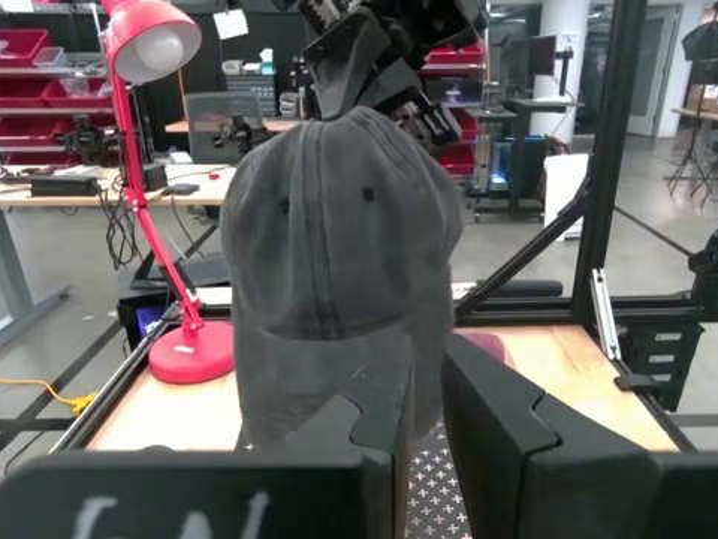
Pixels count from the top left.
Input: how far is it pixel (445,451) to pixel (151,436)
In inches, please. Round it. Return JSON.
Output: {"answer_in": 15}
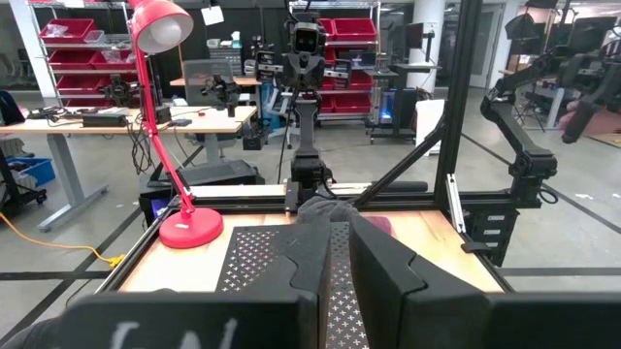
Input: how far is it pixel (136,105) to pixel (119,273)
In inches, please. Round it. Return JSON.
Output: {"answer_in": 92}
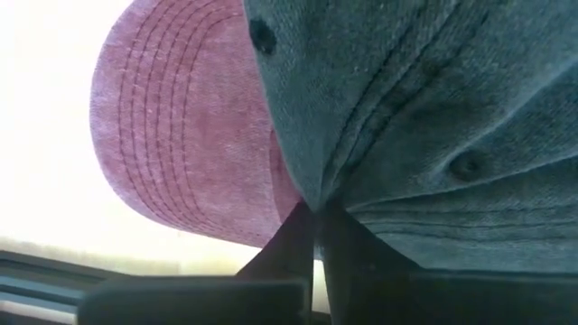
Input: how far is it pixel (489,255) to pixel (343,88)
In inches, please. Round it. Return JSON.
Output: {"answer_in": 3}
